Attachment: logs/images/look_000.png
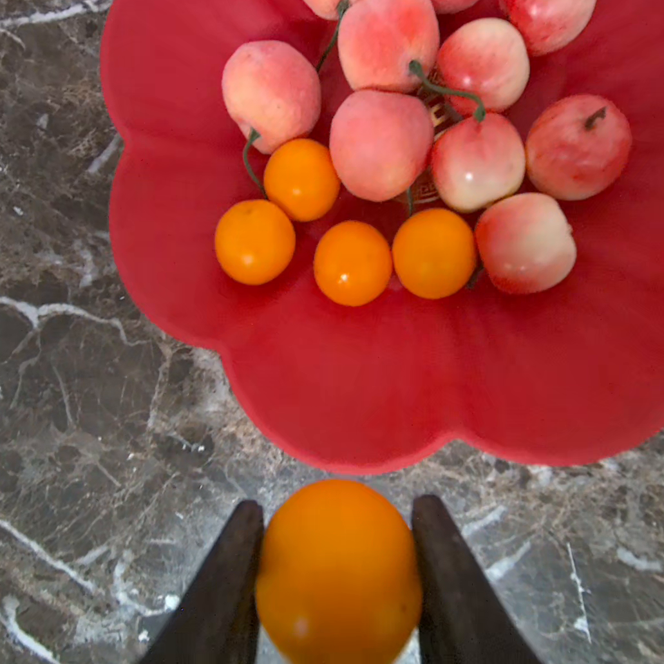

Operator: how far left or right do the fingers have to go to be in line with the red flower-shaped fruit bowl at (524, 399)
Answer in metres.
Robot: Right 0.062 metres
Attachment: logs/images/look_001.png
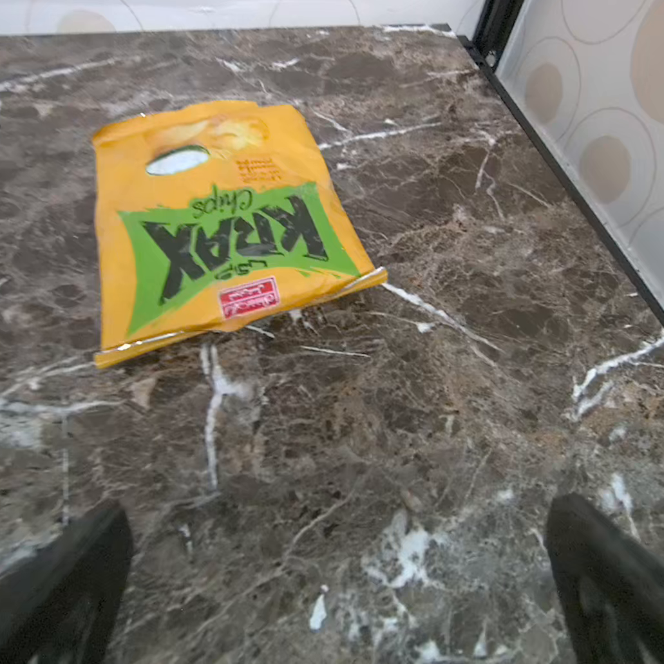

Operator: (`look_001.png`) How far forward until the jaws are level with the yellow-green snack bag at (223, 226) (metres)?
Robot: 0.186 metres
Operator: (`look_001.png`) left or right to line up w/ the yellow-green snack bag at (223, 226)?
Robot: Left
